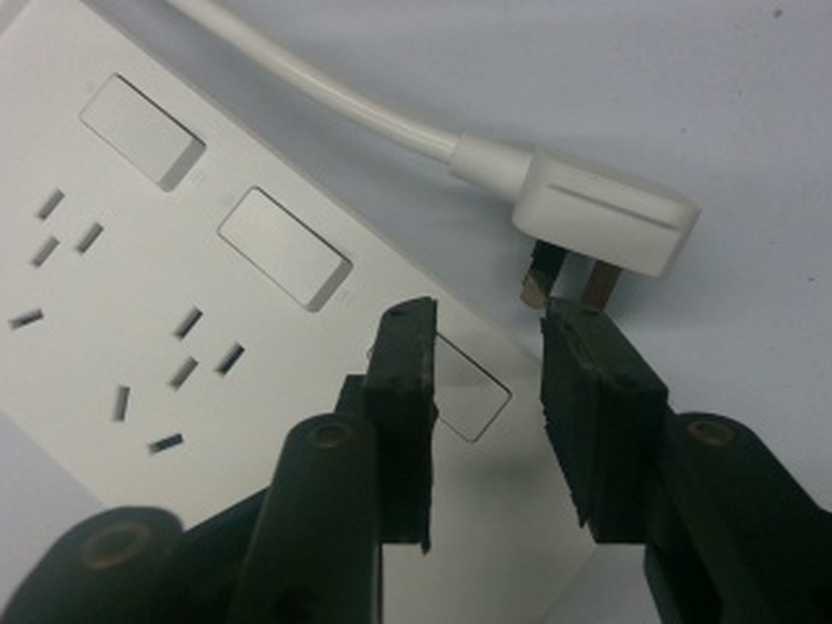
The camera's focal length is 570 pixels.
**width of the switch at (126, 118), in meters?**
0.013 m

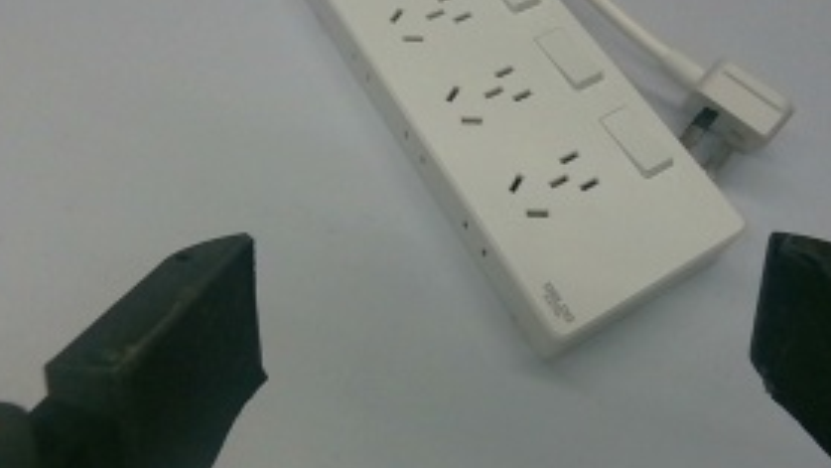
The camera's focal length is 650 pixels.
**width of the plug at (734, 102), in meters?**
0.024 m

